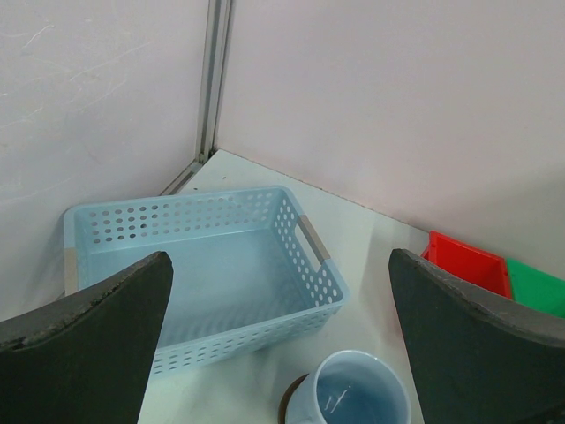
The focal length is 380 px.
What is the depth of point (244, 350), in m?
0.447
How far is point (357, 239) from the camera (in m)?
0.654
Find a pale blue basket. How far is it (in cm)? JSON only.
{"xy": [253, 299], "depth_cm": 51.8}
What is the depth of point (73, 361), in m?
0.081
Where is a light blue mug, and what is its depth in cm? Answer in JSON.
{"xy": [351, 392], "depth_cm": 40.8}
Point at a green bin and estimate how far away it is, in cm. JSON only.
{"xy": [546, 293], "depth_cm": 57.4}
